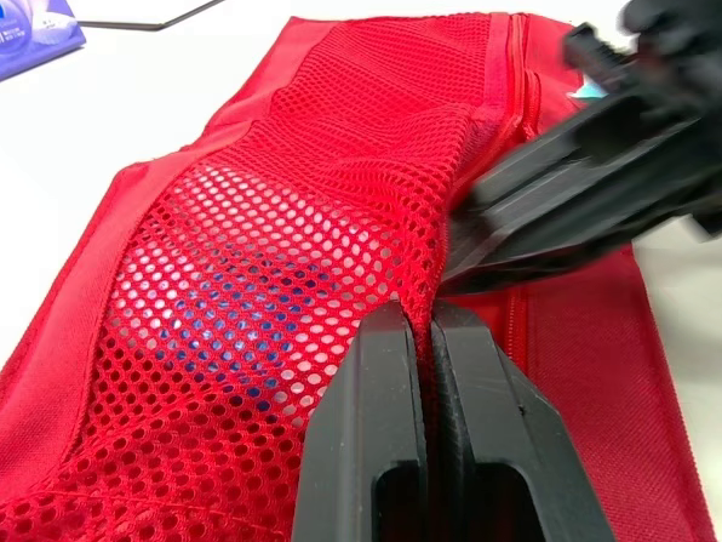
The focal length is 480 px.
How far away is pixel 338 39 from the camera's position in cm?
22.8

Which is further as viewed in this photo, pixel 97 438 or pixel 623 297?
pixel 623 297

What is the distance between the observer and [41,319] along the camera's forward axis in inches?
6.25

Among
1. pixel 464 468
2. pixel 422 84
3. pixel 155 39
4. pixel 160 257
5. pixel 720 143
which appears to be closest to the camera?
pixel 464 468

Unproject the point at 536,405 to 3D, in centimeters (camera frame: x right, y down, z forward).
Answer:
(2.4, 1.8, 6.3)

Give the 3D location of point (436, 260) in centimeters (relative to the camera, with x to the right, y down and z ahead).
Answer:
(1.5, -0.2, 9.6)

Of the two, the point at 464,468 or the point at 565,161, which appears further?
the point at 565,161

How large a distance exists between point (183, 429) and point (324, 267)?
0.050 meters

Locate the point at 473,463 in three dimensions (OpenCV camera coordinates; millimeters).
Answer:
(14, 23, 57)

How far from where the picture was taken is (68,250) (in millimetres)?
200

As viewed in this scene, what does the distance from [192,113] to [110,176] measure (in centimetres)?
7.2

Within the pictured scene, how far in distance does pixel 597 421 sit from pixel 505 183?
0.209 ft

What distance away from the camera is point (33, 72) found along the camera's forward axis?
0.420 m

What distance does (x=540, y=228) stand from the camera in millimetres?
116

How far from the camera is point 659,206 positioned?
0.108 metres

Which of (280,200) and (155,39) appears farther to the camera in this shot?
(155,39)

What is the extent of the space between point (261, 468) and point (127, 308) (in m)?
0.061

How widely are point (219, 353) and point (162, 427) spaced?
0.76 inches

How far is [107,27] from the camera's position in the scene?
18.47 inches

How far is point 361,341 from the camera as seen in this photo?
0.242 ft

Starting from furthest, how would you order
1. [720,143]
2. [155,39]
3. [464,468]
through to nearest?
[155,39] > [720,143] > [464,468]

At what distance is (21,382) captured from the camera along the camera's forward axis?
12.9 centimetres

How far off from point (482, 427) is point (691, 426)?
0.089 meters
